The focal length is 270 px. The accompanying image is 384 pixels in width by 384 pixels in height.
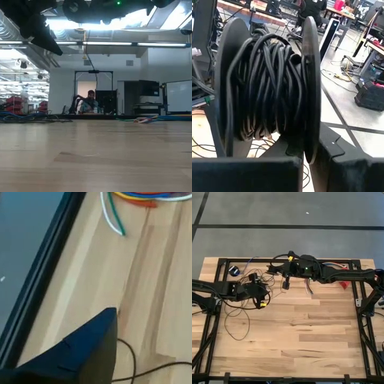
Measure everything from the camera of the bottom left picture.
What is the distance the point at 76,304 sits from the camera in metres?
0.386

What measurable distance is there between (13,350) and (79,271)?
0.145 meters

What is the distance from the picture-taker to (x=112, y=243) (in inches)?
15.71

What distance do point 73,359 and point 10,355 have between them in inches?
13.97

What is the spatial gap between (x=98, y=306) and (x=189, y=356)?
0.462 ft

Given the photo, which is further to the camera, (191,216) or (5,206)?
(5,206)

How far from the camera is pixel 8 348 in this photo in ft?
1.305

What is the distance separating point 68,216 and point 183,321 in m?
0.280

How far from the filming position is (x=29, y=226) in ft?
7.024

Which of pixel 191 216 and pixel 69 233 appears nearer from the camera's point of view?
pixel 191 216

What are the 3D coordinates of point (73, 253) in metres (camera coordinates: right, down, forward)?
(-0.035, -0.055, 0.436)

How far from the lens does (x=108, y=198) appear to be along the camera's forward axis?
1.459 feet

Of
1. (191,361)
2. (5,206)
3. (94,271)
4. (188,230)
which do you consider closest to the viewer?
(191,361)

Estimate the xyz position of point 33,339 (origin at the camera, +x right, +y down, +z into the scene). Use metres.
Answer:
(-0.089, 0.074, 0.403)

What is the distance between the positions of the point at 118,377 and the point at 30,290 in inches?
7.86

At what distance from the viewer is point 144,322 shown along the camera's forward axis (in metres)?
0.316

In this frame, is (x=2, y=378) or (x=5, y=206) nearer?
(x=2, y=378)

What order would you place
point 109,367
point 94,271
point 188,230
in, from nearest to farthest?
point 109,367
point 188,230
point 94,271

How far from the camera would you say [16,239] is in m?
2.155

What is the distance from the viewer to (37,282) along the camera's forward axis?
16.85 inches

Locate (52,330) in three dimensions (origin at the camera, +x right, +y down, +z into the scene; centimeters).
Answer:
(-6.1, 6.0, 39.1)

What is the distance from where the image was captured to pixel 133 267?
1.175ft

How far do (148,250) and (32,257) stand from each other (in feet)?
5.458
